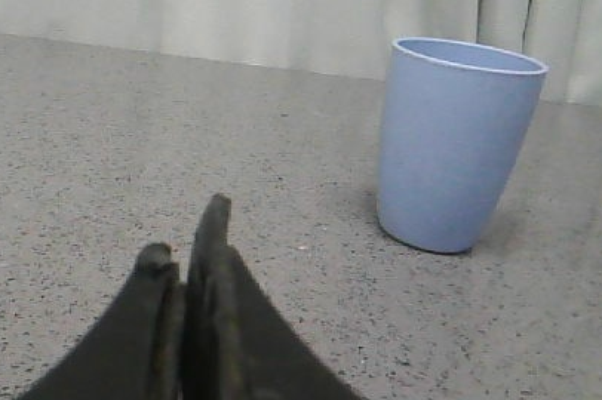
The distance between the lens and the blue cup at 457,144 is 36.5 centimetres.
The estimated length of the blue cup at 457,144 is 12.2 centimetres.
